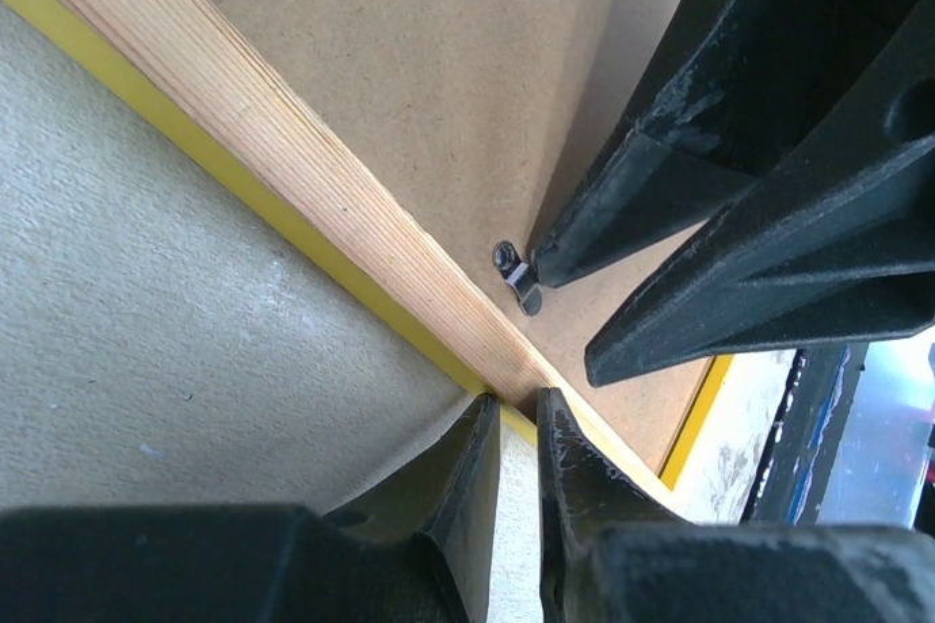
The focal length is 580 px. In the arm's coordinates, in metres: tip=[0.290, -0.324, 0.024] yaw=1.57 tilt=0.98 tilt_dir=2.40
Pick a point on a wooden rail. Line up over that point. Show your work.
Wooden rail: pixel (306, 163)
Where the gripper would land: (482, 388)
Offset right in the picture ≈ -0.053 m
Offset up in the picture ≈ 0.056 m
Picture right, in the arm's axes = (cos(yaw), sin(yaw)) = (cos(1.57), sin(1.57)) = (0.001, 1.000)
Picture up, in the arm's axes = (-sin(yaw), cos(yaw)) = (-1.000, 0.001)
Move = offset right × picture right + offset up × picture up = -0.053 × (0.001, 1.000) + 0.056 × (-1.000, 0.001) = (-0.056, -0.053) m
Goal = tip + move = (0.290, -0.324) + (-0.056, -0.053) = (0.234, -0.377) m
Distance to move = √((-0.056)² + (-0.053)²) = 0.077 m
Lined up before moving (within 0.02 m)? 0.077 ≥ 0.02, so no
